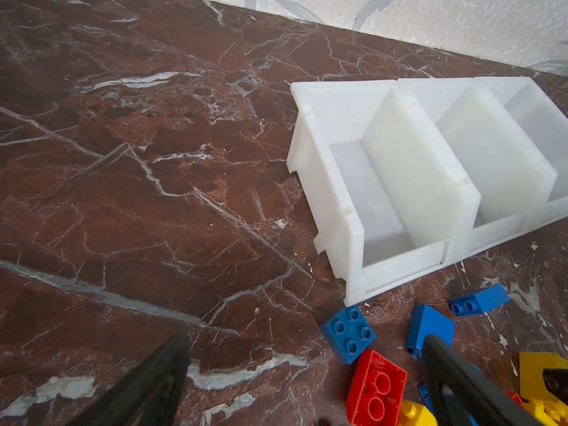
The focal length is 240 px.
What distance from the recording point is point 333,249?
0.207 meters

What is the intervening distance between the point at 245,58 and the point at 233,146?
15.2cm

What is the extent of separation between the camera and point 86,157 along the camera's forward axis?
24.2 centimetres

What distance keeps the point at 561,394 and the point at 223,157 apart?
1.166 feet

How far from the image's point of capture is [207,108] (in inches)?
11.50

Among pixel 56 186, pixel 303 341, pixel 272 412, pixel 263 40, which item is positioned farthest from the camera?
pixel 263 40

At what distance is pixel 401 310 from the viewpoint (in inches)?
8.80

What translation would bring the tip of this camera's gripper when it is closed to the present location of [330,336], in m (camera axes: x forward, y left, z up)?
(0.095, -0.030, -0.041)

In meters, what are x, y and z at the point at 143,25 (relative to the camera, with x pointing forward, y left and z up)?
(0.335, 0.185, 0.233)

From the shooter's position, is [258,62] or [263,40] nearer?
[258,62]

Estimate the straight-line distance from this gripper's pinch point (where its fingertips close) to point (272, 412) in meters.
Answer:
0.122

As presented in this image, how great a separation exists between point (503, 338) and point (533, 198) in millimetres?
142

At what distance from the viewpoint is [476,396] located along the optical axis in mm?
61

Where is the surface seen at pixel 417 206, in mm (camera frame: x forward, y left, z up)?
(239, -139, 7)

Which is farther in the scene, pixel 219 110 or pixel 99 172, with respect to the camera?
pixel 219 110

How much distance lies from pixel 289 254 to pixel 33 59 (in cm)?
33.7

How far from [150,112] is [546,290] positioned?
49.5cm

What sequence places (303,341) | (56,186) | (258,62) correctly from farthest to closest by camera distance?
(258,62)
(56,186)
(303,341)

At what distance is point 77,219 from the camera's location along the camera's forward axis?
0.217 metres

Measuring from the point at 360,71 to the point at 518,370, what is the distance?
40.7 centimetres

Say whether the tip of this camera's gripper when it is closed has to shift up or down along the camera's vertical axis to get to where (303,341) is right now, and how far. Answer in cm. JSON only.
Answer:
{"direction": "down", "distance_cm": 5.0}

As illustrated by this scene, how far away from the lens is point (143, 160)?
0.250m

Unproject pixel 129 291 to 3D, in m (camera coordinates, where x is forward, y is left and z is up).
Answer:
(0.199, 0.119, -0.057)

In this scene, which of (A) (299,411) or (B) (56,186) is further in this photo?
(B) (56,186)

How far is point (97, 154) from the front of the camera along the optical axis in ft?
0.803

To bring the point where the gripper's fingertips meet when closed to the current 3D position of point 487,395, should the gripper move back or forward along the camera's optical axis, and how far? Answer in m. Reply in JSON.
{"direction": "back", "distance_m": 0.035}

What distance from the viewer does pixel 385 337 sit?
212mm
